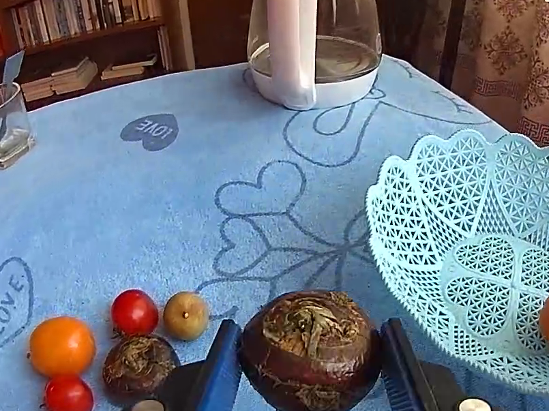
**Where along the depth axis is the tan round fruit, counting from the camera, in metres? Tell me briefly.**
The tan round fruit appears at a camera distance of 0.220 m.

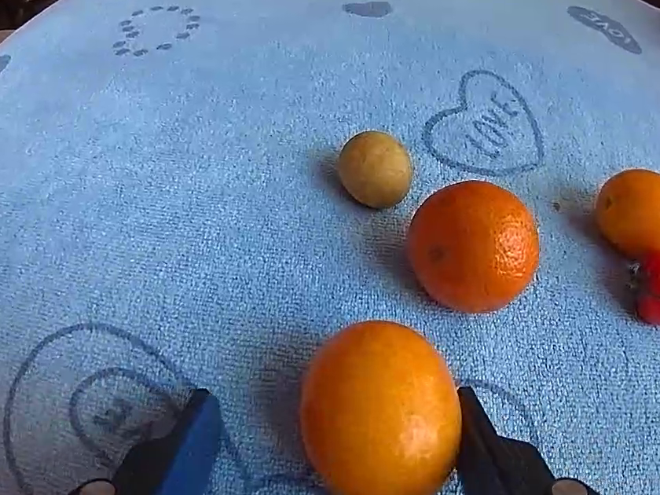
**Where along the depth axis is the orange, counting from the camera, in metres? Tell me briefly.**
The orange appears at a camera distance of 0.093 m.

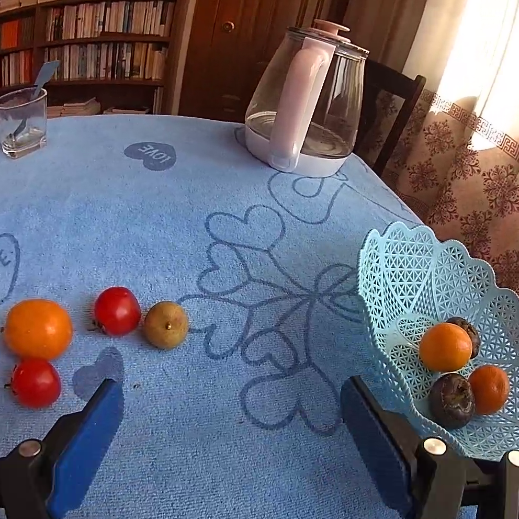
**Where along the depth axis is the brownish round fruit, counting from the camera, in metres? Tell me briefly.**
The brownish round fruit appears at a camera distance of 0.177 m.

